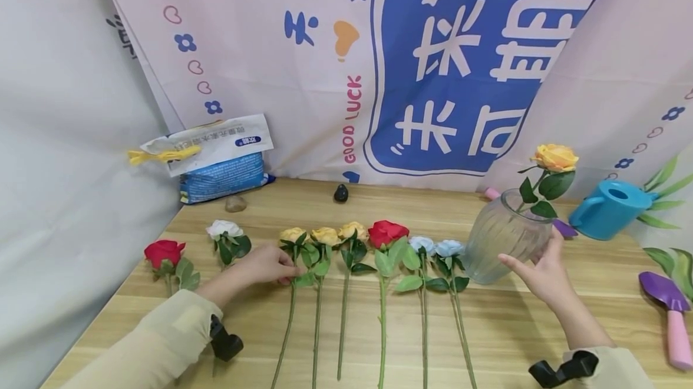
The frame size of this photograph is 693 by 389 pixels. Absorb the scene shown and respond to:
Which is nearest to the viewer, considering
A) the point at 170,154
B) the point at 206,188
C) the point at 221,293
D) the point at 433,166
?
the point at 221,293

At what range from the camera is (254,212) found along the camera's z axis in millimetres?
611

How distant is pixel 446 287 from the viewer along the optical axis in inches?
18.99

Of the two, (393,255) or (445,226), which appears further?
(445,226)

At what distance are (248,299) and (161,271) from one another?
148mm

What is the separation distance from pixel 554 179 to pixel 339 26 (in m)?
0.405

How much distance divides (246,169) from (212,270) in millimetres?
233

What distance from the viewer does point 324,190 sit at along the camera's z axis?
26.79 inches

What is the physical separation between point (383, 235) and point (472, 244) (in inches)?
6.13

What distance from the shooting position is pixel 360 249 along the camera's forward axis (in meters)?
0.536

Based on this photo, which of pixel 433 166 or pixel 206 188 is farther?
pixel 433 166

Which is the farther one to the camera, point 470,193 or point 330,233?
point 470,193

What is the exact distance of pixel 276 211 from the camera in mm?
615

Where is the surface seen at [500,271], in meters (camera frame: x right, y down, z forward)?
(0.253, 0.140, 0.448)

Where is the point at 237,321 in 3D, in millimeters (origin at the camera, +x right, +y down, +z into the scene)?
(-164, 213, 438)

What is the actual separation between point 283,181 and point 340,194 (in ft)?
0.513

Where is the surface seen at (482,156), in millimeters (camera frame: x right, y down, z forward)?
(301, -94, 612)

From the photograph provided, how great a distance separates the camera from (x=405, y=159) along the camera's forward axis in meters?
0.670

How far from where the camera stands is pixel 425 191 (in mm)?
713

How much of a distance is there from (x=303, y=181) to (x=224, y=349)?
435mm

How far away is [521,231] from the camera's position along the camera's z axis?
1.289 feet

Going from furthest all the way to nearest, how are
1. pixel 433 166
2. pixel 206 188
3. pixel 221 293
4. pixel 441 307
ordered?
pixel 433 166
pixel 206 188
pixel 441 307
pixel 221 293

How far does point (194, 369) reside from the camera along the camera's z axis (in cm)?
38.6
